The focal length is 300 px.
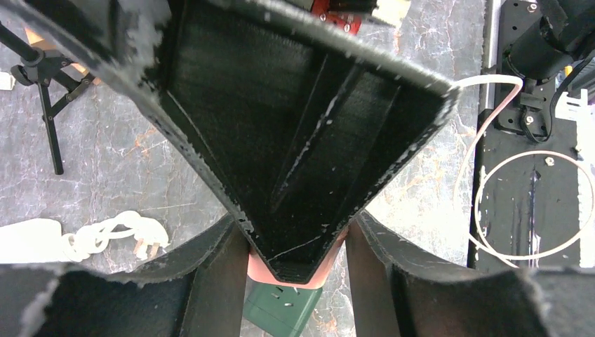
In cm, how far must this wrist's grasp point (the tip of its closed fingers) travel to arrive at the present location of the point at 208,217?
22.3

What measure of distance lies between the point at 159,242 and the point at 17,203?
0.17 metres

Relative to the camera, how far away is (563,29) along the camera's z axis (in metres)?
0.30

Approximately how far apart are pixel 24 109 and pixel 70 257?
210mm

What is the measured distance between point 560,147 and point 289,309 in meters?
0.37

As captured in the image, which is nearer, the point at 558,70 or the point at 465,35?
the point at 558,70

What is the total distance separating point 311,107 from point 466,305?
4.5cm

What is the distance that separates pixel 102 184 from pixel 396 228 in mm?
343

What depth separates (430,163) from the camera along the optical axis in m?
0.36

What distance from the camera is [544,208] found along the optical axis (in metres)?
0.35

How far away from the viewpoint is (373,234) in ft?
0.33

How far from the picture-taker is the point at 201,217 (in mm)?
343

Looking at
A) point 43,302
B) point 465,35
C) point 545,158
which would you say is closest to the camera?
point 43,302

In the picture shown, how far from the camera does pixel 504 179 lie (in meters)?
0.36

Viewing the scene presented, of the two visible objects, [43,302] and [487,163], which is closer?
[43,302]

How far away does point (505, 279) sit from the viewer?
0.04m

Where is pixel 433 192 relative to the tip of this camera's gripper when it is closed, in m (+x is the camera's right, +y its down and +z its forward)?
(0.156, 0.008, 0.205)

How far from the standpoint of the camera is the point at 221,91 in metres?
0.06

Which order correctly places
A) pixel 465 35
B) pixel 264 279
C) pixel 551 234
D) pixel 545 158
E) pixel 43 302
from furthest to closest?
pixel 465 35 > pixel 545 158 > pixel 551 234 > pixel 264 279 > pixel 43 302

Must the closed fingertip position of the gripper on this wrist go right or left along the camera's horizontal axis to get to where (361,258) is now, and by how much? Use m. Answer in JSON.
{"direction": "right", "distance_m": 0.022}

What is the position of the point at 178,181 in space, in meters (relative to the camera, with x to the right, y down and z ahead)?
(-0.145, 0.014, 0.354)

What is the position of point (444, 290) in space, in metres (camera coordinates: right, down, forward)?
(0.021, 0.018, 0.046)

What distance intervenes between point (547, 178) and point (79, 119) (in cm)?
57.3

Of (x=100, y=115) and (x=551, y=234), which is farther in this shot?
(x=100, y=115)

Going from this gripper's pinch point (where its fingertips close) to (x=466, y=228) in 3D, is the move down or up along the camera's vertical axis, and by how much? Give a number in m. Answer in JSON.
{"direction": "down", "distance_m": 0.049}

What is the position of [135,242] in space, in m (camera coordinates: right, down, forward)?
(-0.186, 0.082, 0.337)

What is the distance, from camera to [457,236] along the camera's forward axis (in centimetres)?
34.1
